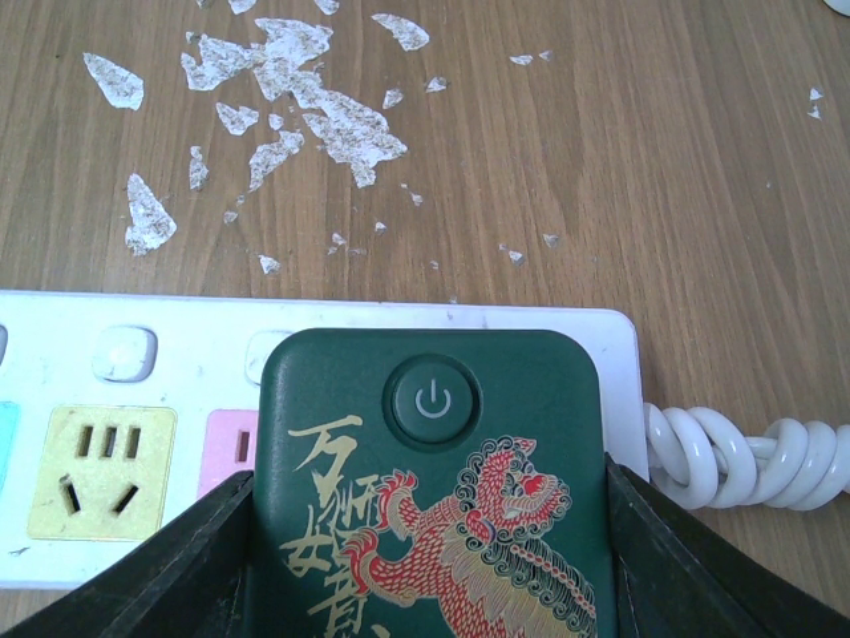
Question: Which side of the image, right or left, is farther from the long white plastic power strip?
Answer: Right

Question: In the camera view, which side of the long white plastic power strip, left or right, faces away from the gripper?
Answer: Left

